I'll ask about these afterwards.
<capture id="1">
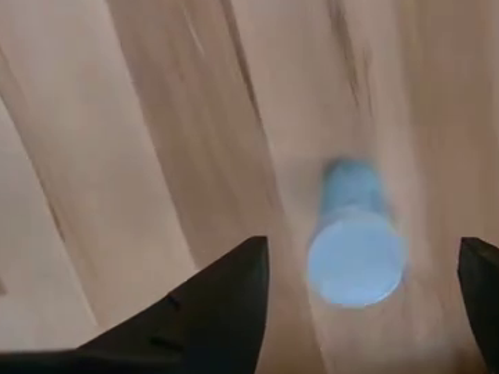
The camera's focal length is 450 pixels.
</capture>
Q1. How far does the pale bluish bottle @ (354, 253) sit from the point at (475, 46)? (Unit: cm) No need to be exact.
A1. 9 centimetres.

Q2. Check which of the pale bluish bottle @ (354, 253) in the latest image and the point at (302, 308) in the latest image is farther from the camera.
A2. The point at (302, 308) in the latest image.

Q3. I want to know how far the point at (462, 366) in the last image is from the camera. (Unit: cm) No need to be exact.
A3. 19 centimetres.

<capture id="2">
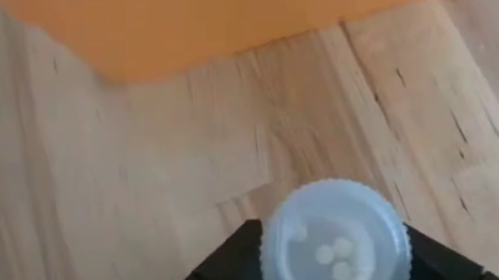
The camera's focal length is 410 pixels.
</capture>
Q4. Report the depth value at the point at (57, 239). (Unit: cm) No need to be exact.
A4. 15 centimetres.

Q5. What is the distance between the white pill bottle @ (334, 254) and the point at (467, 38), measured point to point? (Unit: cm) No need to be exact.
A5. 13 centimetres.

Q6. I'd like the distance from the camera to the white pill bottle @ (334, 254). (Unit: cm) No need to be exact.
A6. 8 centimetres.

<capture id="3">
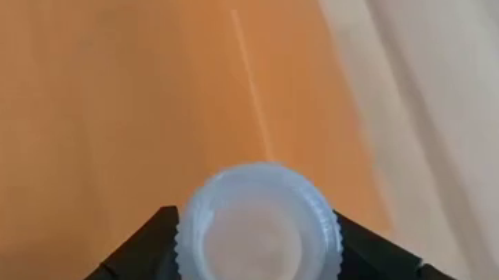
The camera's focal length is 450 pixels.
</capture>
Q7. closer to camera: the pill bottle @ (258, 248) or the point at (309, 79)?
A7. The pill bottle @ (258, 248).

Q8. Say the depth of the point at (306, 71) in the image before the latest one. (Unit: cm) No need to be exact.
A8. 16 centimetres.

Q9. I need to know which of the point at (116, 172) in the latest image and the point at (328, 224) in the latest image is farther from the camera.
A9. The point at (116, 172) in the latest image.

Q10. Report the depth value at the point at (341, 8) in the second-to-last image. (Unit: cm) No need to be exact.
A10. 16 centimetres.

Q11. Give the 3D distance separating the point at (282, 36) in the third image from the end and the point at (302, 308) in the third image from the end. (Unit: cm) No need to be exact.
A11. 11 centimetres.

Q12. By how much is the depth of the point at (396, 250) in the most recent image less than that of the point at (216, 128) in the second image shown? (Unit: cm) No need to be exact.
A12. 8 centimetres.

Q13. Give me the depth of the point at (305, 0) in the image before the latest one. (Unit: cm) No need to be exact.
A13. 15 centimetres.

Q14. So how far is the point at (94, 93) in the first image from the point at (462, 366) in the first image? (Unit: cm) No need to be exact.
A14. 19 centimetres.

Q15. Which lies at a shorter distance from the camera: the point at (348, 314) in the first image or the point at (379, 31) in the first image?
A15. The point at (379, 31) in the first image.

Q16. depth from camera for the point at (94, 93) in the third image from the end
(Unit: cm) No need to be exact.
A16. 19 centimetres.

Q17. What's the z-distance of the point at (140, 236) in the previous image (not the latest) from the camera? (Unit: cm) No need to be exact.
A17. 15 centimetres.

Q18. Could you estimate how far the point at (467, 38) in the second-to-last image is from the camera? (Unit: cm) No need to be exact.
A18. 17 centimetres.

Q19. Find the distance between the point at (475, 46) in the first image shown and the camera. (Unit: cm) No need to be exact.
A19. 15 centimetres.

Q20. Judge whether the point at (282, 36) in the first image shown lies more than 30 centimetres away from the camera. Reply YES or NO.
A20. NO.

